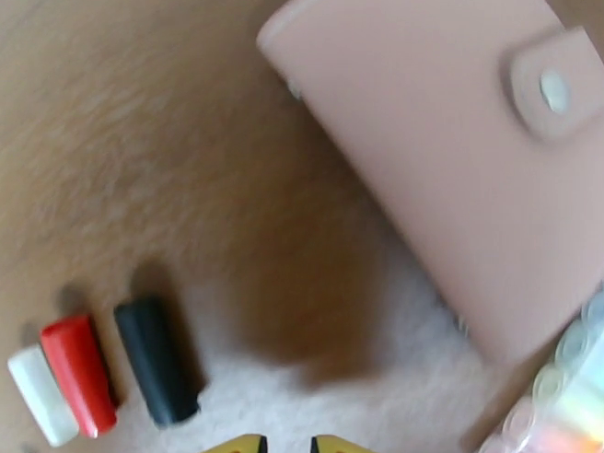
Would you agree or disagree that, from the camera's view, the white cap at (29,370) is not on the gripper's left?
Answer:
disagree
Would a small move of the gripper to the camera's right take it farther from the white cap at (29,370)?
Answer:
yes
